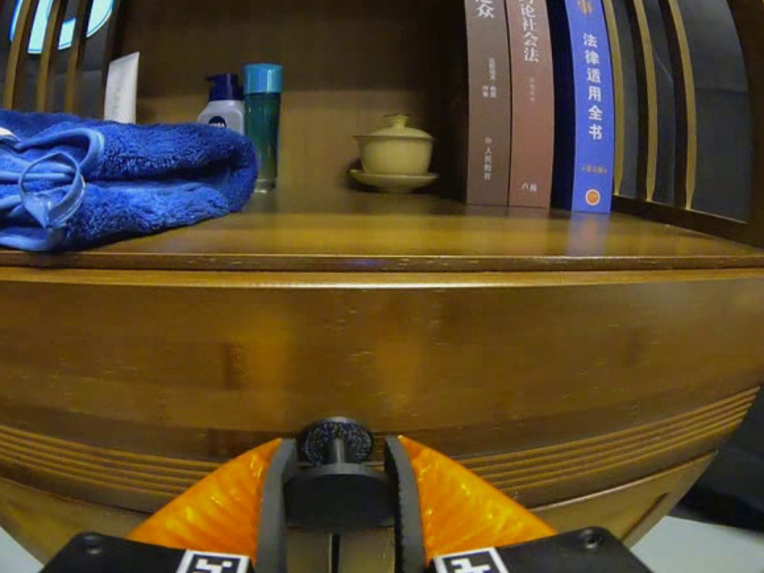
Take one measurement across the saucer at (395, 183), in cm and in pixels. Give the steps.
Physical size ≈ 6.6 cm
Edge pixels: (357, 180), (428, 183)
Apparent size = √((428 - 357)² + (183 - 180)²) = 71 px
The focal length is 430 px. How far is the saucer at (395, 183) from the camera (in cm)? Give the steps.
Depth = focal length · physical size / apparent size = 430 · 6.6 / 71 = 40.0 cm
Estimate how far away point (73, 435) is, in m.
0.134
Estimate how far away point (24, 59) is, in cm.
24.3
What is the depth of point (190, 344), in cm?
13.1
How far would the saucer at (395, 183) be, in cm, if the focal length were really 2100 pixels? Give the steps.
Depth = focal length · physical size / apparent size = 2100 · 6.6 / 71 = 195.2 cm
